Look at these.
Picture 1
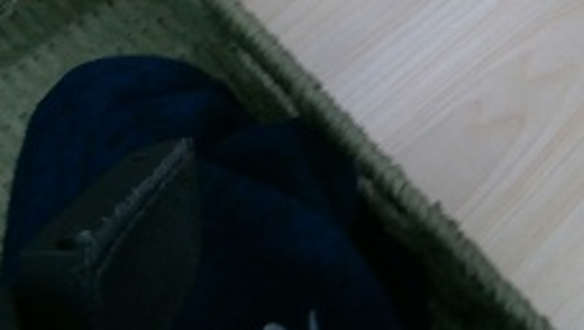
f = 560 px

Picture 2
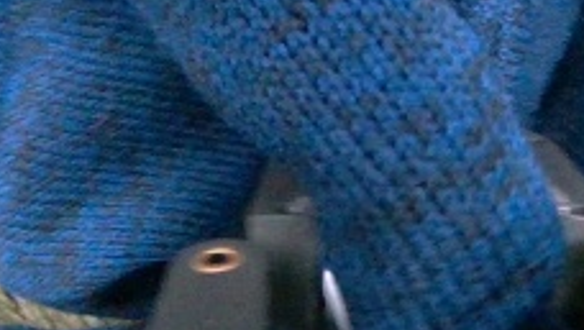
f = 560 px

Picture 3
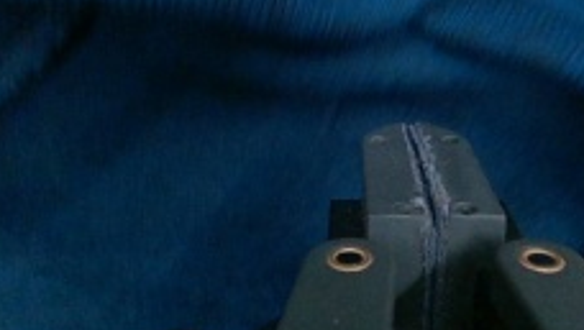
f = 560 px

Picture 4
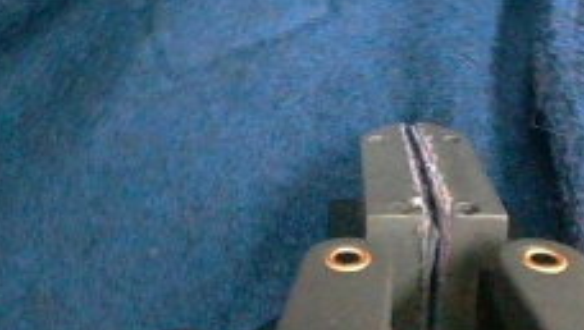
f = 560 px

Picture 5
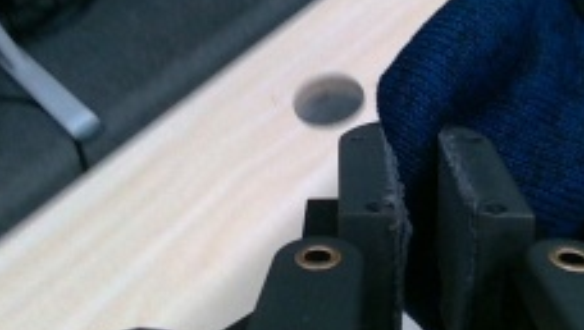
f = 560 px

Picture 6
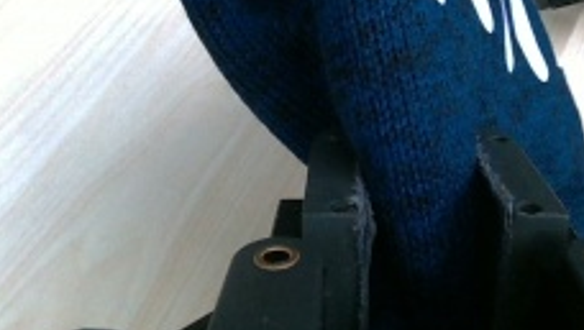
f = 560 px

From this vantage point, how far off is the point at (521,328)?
3.1 in
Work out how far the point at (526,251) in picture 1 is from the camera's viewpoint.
9.8 in
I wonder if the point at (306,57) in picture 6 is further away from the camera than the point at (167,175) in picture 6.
nope
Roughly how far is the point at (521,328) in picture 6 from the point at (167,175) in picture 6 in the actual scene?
8.4 in
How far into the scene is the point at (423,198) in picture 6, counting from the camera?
3.4 in
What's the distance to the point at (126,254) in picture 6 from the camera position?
10.3 in
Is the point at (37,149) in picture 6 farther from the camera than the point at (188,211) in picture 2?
yep
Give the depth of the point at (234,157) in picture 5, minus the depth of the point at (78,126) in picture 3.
8.0 in
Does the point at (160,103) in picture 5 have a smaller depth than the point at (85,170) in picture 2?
nope
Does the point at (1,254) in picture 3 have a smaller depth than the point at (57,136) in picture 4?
nope
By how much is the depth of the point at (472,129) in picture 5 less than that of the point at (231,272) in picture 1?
1.9 in
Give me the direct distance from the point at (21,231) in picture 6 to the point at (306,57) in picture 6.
7.6 in
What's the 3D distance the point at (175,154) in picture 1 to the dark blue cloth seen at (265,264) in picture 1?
2.6 in
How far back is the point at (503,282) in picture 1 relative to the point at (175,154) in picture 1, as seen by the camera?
1.7 in
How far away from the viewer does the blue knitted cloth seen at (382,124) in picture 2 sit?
2.6 in
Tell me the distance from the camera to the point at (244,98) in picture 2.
2.8 in
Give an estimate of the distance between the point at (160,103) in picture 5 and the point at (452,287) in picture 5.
57.4 in
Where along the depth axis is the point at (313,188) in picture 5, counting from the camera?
13.6 in
